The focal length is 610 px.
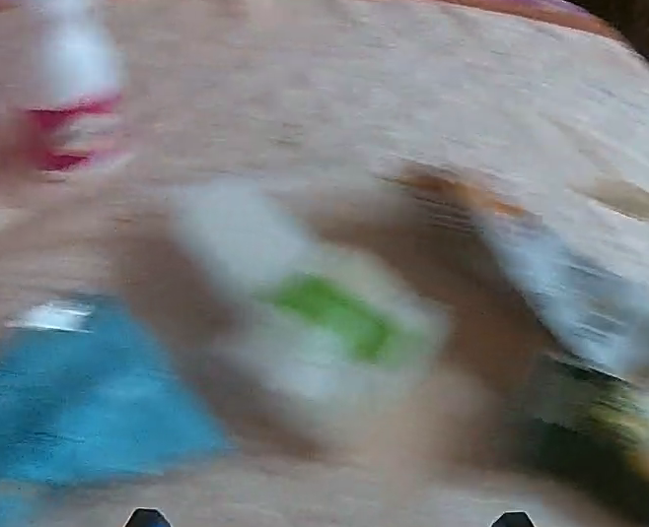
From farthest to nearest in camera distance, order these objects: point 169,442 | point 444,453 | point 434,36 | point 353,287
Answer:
point 434,36 > point 353,287 > point 444,453 > point 169,442

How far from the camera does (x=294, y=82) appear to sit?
1.290 feet

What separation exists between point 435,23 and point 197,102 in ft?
0.852

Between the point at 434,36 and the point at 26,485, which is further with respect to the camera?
the point at 434,36

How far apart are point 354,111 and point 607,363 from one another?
0.730 ft

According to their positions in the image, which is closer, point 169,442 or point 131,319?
point 169,442

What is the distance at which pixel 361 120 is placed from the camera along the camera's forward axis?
36.5cm

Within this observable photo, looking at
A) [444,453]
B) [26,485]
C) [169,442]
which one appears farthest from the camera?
[444,453]

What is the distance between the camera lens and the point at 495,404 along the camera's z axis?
224 millimetres

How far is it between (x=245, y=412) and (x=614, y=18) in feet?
4.619

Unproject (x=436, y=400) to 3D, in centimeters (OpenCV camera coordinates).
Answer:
(4.2, 5.1, 22.3)

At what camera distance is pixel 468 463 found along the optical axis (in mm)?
204

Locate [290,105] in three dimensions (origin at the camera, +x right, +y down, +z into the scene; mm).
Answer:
(-21, -99, 368)

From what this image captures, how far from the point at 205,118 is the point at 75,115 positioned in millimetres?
93

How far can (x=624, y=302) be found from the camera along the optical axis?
0.248m

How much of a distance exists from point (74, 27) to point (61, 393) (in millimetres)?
172

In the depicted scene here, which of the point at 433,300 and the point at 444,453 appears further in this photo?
the point at 433,300

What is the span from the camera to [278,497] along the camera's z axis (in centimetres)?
18.7

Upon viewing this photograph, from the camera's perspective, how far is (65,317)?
21.6 cm

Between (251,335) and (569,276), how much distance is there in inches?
5.99

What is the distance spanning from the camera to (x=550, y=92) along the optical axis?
0.448 metres

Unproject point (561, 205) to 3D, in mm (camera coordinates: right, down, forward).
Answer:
(135, -37, 331)

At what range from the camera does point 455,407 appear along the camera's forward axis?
221mm
